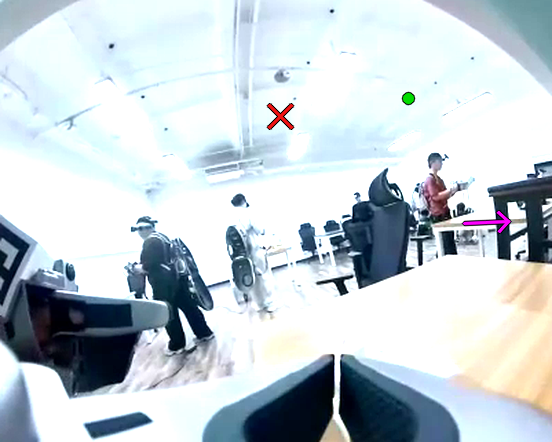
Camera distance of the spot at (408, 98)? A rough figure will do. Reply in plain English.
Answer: I'd estimate 13 feet.
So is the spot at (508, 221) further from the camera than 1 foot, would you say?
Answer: yep
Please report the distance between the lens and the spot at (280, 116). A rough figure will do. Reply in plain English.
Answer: Close to 15 feet.
